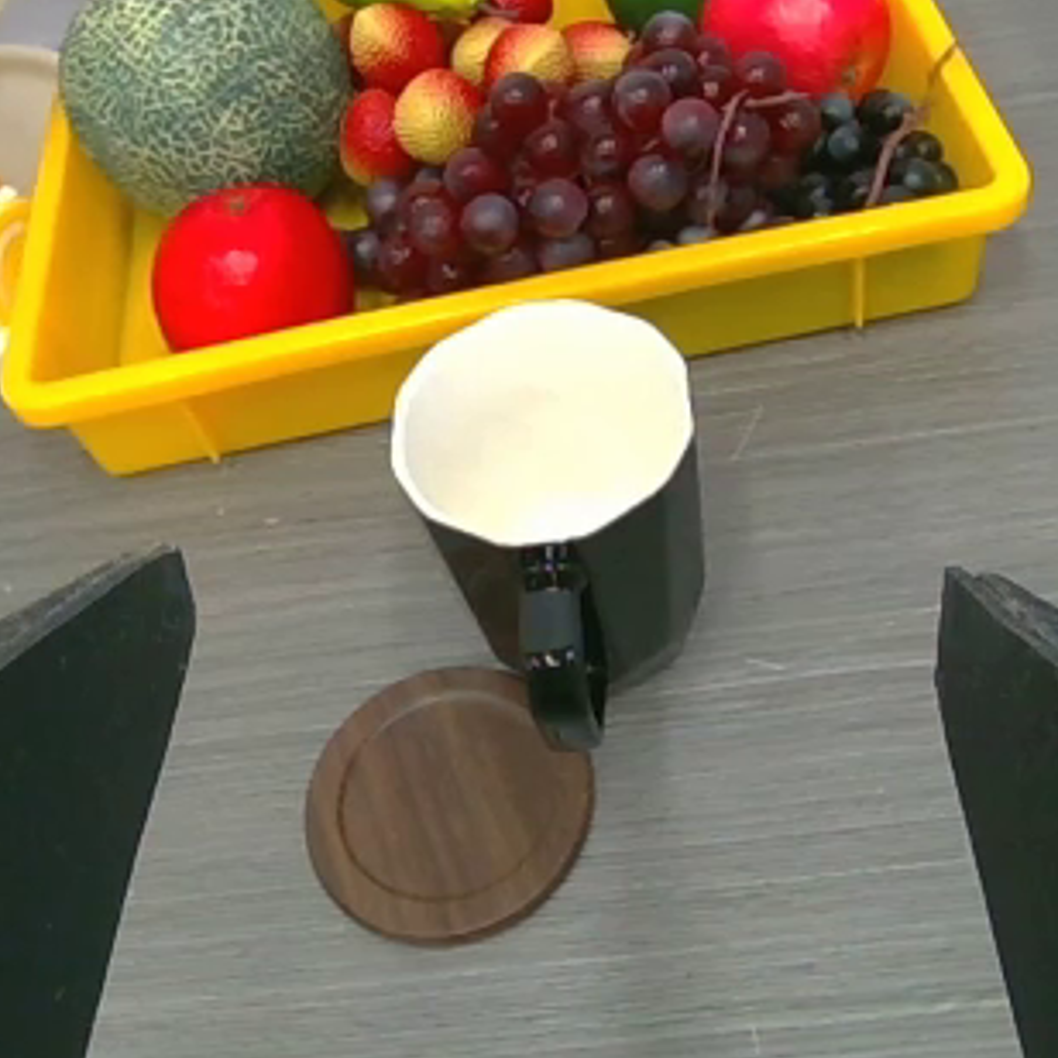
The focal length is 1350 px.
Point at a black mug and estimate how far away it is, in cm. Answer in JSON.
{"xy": [547, 420], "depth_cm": 38.2}
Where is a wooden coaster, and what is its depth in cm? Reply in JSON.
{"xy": [448, 822], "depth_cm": 40.7}
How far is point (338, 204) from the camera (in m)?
0.575
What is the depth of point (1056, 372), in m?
0.491
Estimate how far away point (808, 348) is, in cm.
51.4
